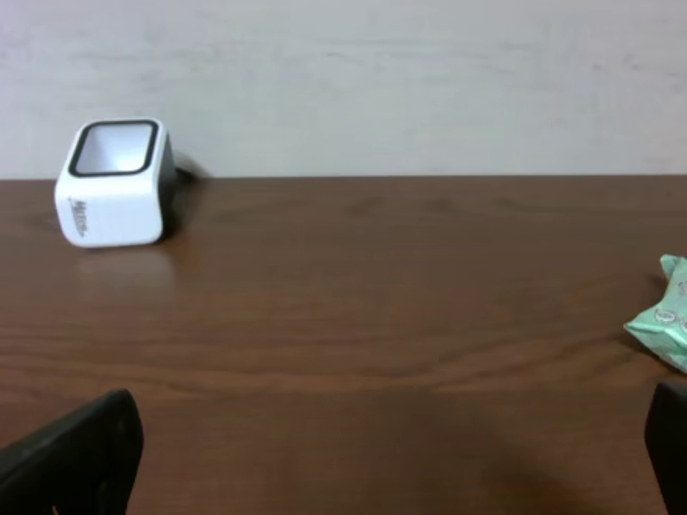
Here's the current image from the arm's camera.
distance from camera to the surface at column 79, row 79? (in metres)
0.551 metres

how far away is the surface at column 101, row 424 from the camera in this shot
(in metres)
0.087 metres

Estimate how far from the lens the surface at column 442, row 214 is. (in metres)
0.521 metres

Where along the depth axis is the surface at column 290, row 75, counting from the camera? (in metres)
0.537 metres

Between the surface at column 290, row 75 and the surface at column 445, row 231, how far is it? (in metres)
0.234 metres

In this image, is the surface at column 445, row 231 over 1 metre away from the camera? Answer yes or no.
no

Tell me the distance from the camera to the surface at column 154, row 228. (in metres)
0.479 metres

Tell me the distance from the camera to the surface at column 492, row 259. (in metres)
0.444 metres

